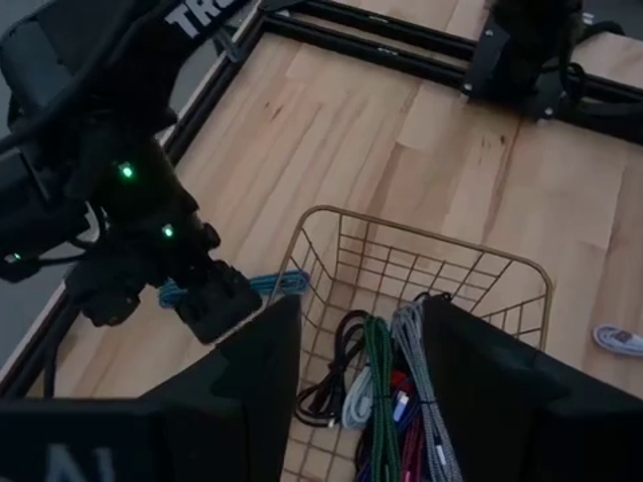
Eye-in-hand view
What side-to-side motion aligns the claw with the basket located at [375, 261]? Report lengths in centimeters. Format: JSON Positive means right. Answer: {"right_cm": 4.1}
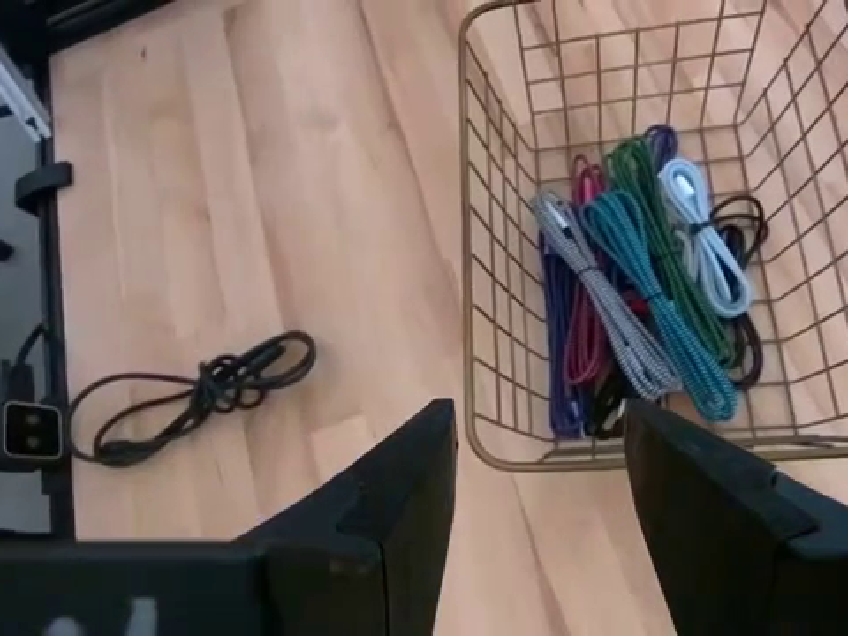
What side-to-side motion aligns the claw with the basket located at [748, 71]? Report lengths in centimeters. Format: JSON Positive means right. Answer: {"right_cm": 18.1}
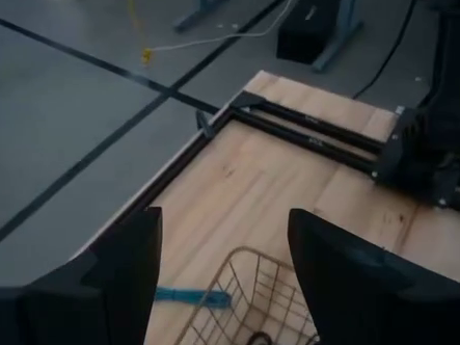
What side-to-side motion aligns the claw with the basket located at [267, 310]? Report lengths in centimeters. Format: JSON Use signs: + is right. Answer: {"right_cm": 8.7}
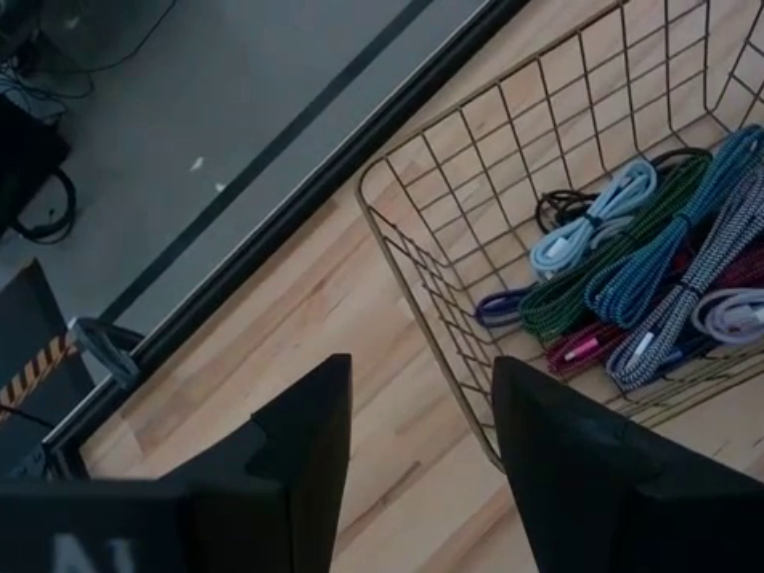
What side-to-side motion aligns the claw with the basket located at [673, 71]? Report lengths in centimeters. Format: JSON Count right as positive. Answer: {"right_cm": 22.6}
